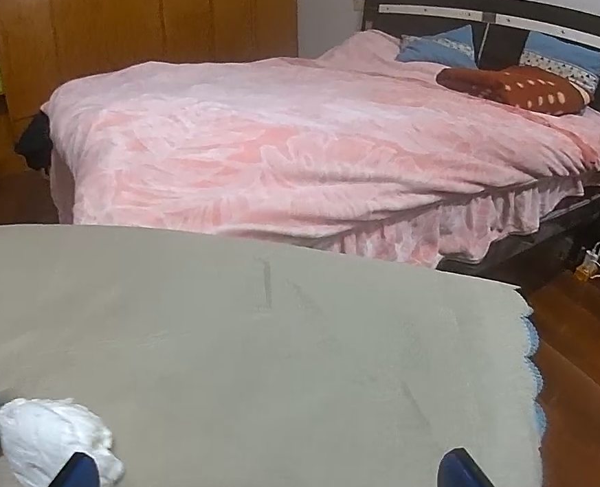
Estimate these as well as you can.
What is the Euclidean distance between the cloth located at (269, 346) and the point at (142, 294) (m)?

0.108 metres.

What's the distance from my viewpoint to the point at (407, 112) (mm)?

836 millimetres.

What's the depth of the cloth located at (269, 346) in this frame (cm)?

24.1 centimetres.

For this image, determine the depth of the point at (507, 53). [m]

1.816 metres.

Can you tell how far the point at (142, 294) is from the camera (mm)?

287 millimetres.

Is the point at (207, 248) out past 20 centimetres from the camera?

Yes.

